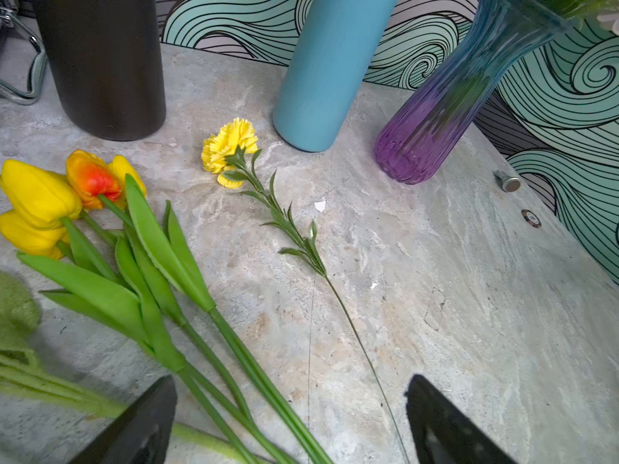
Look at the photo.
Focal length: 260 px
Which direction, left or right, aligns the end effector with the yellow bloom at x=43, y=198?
Left
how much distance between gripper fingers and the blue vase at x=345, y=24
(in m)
0.310m
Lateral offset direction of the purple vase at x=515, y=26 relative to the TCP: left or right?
Right
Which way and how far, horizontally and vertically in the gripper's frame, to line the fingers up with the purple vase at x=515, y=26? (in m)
Right 0.228m / up 0.147m
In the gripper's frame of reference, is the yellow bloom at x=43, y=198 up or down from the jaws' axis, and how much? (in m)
Up 0.031m
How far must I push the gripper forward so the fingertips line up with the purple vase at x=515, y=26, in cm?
26.1cm
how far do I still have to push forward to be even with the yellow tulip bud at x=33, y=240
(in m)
0.104m
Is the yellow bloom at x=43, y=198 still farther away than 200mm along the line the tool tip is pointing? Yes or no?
No
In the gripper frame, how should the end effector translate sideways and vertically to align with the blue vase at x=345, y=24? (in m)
Right 0.057m / up 0.149m
